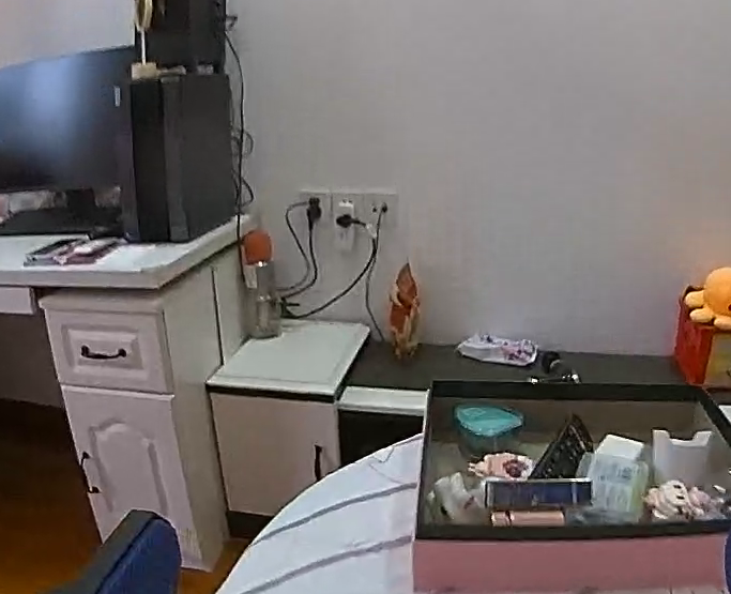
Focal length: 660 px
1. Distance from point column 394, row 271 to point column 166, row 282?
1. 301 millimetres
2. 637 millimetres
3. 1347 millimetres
2
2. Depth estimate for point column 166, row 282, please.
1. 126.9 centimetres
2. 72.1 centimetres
1
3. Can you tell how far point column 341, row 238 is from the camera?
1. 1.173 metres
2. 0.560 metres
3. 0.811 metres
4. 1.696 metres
4
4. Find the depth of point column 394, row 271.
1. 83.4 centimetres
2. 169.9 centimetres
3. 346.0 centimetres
2
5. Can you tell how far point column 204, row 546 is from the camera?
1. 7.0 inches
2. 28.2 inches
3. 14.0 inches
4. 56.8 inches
4
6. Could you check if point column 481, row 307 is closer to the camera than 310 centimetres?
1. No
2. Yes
2
